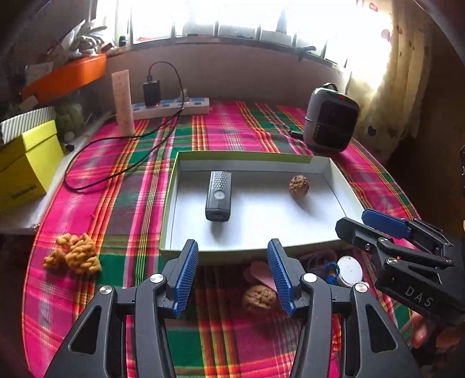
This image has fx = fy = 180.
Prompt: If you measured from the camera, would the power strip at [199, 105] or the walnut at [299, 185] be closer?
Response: walnut

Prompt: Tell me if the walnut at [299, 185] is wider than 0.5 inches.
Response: yep

